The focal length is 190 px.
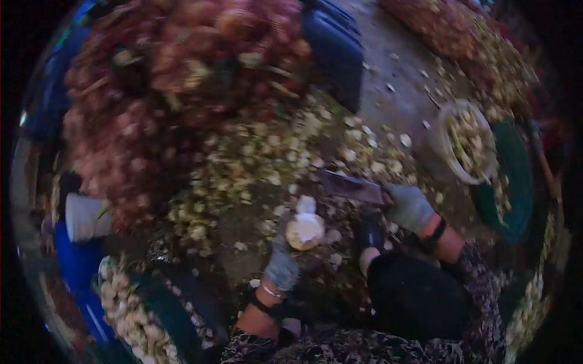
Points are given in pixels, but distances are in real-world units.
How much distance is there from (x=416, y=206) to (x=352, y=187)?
14.3 centimetres

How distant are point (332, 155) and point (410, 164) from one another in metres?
0.294

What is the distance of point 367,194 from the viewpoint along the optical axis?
327 mm

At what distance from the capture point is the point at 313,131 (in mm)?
658

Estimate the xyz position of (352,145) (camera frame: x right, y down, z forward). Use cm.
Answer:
(21.5, -14.3, 63.7)

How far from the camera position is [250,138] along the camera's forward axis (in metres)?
0.613

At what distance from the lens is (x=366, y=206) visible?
0.564 meters

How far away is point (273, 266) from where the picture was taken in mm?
287

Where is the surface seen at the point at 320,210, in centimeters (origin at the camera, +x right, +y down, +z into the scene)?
(8.9, 8.2, 59.7)

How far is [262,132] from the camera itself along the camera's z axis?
63.8 centimetres

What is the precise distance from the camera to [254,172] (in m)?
0.643

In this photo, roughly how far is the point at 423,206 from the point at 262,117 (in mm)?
564

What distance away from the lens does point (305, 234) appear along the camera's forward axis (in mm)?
265

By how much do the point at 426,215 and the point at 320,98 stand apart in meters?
0.553

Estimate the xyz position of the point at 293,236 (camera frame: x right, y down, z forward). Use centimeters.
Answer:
(0.1, 7.5, 26.7)

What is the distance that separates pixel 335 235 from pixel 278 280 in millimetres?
351

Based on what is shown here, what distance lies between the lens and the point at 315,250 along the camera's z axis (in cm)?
25.7
